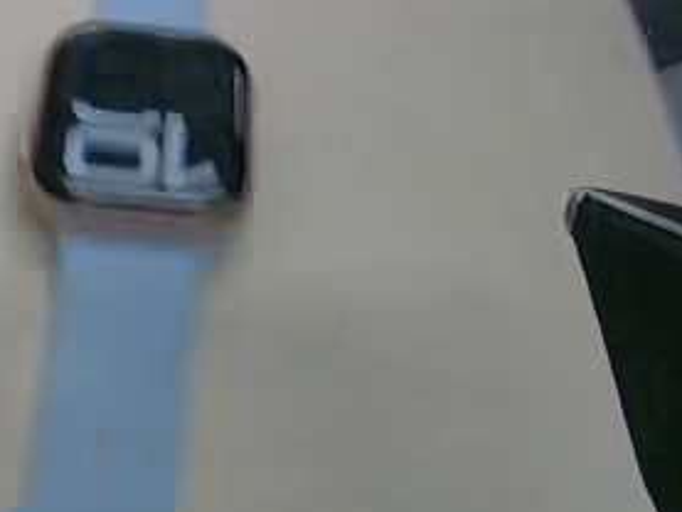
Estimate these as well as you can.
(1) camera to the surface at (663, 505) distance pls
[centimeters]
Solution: 9.2 centimeters
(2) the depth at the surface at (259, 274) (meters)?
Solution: 0.153 meters
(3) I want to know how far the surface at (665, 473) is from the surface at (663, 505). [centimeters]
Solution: 0.3 centimeters
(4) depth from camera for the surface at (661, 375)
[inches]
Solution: 3.6 inches
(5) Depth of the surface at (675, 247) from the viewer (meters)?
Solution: 0.087 meters
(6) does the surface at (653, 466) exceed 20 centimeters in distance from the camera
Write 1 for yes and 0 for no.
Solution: 0
